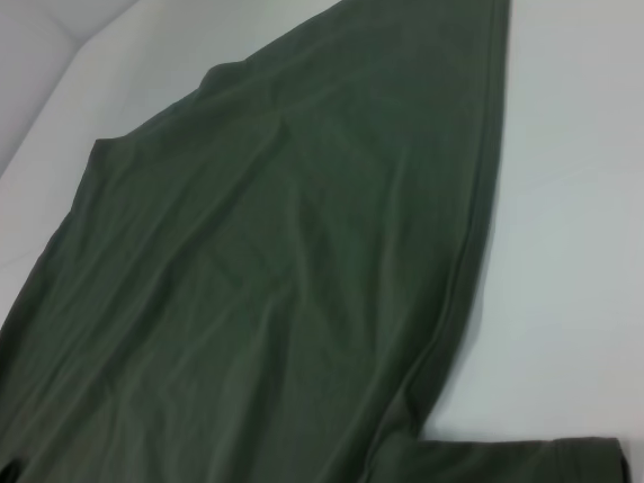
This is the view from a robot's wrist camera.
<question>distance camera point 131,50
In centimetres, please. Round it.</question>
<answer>105 cm.</answer>
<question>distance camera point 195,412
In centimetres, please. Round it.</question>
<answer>38 cm.</answer>
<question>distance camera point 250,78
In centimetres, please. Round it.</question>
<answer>62 cm.</answer>
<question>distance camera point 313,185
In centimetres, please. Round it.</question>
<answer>44 cm.</answer>
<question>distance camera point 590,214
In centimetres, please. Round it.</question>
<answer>29 cm.</answer>
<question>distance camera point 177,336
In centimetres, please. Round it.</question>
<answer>44 cm.</answer>
